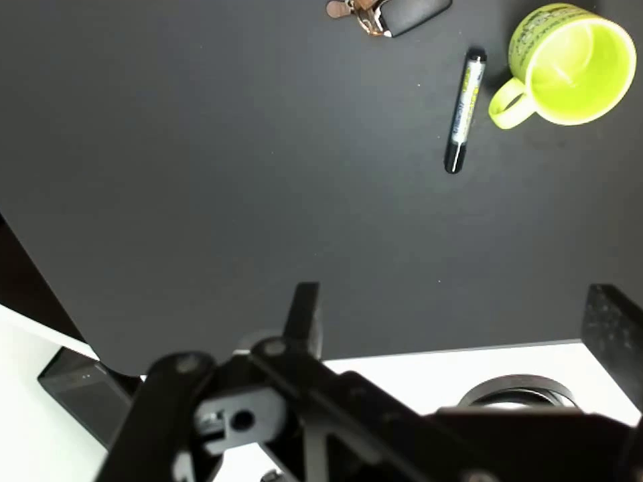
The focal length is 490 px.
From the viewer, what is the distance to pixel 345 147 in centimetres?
55.8

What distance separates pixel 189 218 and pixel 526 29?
0.44 m

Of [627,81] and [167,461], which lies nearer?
[167,461]

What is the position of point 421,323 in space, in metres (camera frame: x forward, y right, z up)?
(0.686, 0.142, -0.117)

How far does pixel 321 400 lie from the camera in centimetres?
9.0

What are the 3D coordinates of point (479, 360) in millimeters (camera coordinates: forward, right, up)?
(717, 237, -179)

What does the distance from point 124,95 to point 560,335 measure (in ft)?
2.08

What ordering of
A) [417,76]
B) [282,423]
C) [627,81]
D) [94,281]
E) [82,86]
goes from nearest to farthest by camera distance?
1. [282,423]
2. [627,81]
3. [417,76]
4. [82,86]
5. [94,281]

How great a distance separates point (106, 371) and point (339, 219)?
2.202 ft

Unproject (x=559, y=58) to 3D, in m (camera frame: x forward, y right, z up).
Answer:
(0.465, 0.234, 0.179)

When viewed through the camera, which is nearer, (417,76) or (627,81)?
(627,81)

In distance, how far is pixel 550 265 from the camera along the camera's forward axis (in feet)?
1.99

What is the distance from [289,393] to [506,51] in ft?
1.56

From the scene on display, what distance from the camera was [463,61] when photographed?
1.605 ft

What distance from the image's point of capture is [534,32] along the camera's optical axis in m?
0.41

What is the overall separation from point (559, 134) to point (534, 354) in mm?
340

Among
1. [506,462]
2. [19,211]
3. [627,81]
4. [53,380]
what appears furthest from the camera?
[53,380]

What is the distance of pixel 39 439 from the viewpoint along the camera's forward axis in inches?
41.89

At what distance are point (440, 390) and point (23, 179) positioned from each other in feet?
2.12

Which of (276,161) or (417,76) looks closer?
(417,76)

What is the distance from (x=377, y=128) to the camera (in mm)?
541

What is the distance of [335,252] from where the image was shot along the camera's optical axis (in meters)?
0.64

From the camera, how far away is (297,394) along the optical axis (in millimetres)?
97
